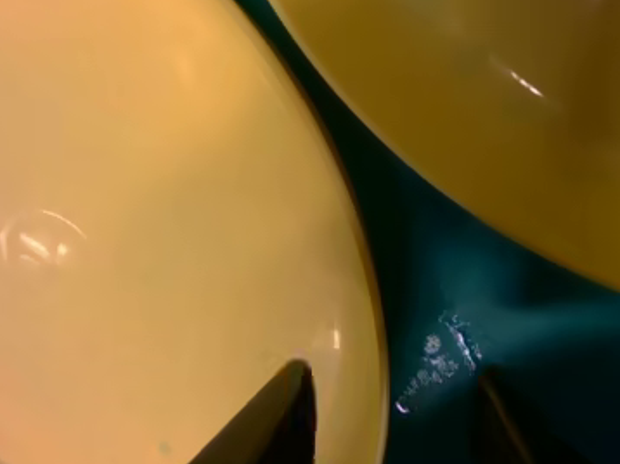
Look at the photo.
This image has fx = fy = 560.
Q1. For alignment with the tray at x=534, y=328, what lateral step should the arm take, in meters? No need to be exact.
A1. 0.03 meters right

